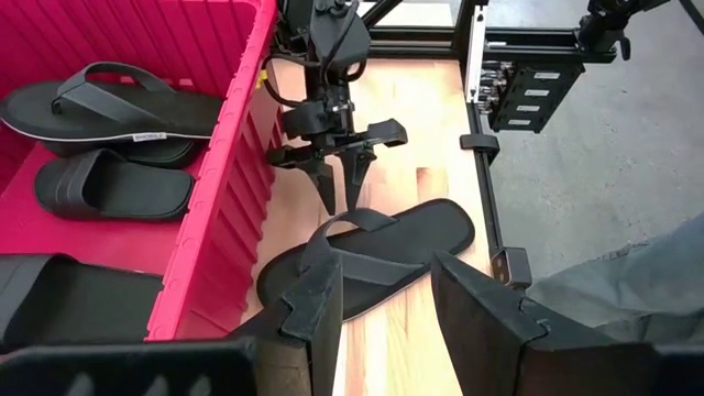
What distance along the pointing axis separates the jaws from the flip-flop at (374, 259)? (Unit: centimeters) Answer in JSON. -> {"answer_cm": 28.8}
